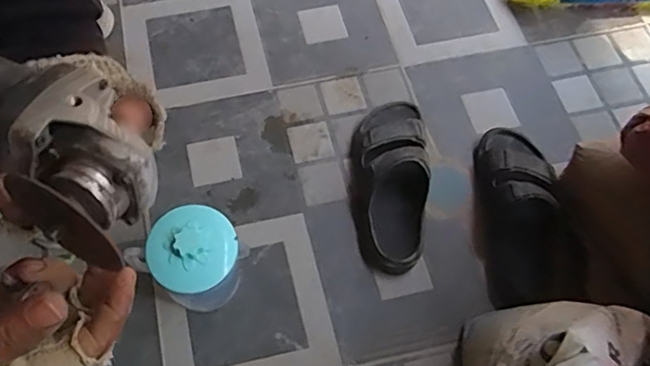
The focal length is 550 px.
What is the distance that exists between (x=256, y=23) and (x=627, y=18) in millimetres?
757

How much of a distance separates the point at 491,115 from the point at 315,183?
360 mm

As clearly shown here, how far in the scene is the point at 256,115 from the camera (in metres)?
0.998

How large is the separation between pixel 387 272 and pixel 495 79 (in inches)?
17.91

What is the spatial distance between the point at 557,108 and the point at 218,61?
2.118ft

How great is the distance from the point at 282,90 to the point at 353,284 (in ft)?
1.255

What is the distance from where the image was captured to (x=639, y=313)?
677 mm

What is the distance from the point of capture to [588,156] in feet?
2.802

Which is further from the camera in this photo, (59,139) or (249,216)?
(249,216)

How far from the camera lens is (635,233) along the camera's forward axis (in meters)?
0.808

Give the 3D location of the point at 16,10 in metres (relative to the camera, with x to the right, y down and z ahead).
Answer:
(-0.197, -0.110, 0.336)

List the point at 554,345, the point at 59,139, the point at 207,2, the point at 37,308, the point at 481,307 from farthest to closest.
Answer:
the point at 207,2 > the point at 481,307 > the point at 554,345 > the point at 59,139 > the point at 37,308

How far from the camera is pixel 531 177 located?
901 mm

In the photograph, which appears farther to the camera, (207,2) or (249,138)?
(207,2)

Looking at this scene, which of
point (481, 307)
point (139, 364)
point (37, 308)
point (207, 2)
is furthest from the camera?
point (207, 2)

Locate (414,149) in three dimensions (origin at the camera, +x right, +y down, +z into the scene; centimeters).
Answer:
(14.0, -5.3, 89.3)

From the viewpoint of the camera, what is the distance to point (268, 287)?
0.866 meters

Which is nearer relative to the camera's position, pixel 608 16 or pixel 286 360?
pixel 286 360

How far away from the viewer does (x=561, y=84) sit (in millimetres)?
1122

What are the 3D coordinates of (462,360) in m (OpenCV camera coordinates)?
(0.197, 0.258, 0.828)

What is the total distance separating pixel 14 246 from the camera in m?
0.837

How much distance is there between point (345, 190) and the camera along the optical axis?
941 millimetres

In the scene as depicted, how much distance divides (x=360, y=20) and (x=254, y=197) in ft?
1.452
